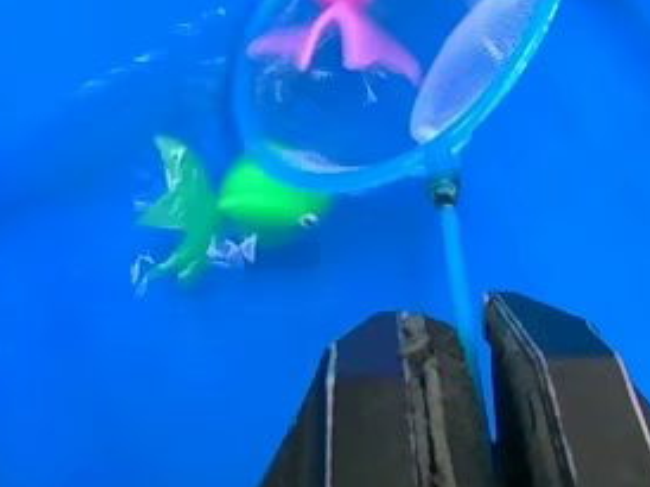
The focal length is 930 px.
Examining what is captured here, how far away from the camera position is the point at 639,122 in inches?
6.88

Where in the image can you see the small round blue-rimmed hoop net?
(411,15)

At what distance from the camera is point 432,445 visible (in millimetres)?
69

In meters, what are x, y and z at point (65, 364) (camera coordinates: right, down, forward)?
(-0.051, 0.024, 0.188)

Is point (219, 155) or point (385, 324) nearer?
point (385, 324)

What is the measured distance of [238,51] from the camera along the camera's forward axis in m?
0.19

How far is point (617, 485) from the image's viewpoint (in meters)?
0.06

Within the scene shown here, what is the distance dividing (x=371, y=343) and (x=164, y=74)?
0.14m

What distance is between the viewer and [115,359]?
18.5 cm

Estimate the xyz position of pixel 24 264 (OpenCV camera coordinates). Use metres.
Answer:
(-0.064, 0.005, 0.203)

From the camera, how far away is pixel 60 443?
0.18 m

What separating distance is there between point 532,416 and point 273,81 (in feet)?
0.39

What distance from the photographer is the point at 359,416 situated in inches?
2.71

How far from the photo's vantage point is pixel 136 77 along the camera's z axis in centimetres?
20.7

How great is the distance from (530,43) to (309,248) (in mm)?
62

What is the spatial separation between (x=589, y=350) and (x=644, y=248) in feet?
0.31
